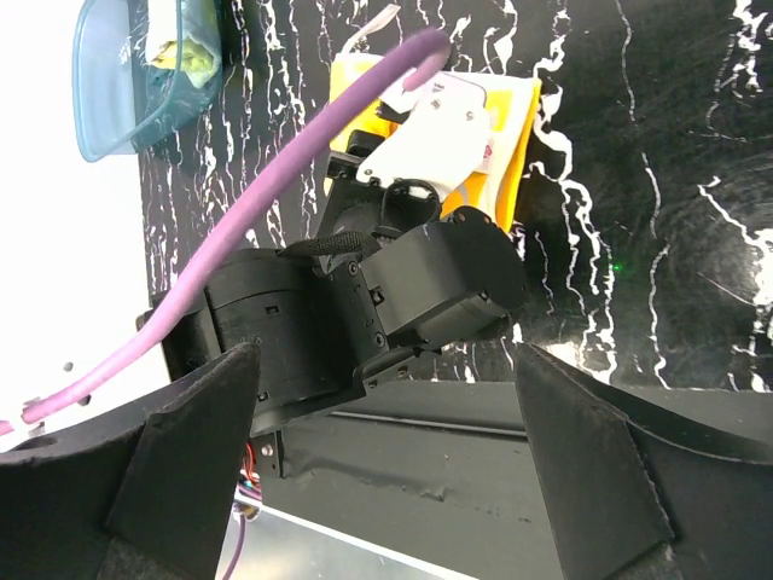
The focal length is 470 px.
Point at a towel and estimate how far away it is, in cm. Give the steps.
Pixel: (202, 59)
Edge pixels: (146, 44), (219, 44)
Apparent size = 219 - 146 = 73 px
Physical size ~ 9.0 cm
Distance = focal length * physical size / apparent size = 470 * 9.0 / 73 = 57.9 cm
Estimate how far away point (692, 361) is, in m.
0.283
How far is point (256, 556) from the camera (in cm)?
60.1
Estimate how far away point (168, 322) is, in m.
0.192
